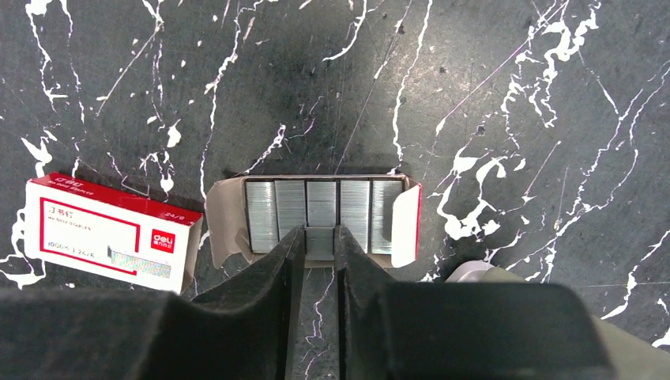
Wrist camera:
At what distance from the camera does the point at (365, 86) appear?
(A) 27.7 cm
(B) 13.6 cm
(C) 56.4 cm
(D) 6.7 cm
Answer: (B) 13.6 cm
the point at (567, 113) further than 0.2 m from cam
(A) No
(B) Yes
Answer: (A) No
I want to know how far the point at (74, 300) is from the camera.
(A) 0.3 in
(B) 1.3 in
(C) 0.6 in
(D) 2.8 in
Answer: (B) 1.3 in
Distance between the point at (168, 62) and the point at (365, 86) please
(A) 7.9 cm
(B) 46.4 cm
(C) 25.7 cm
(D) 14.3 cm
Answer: (A) 7.9 cm
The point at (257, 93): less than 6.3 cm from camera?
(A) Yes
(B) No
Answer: (B) No
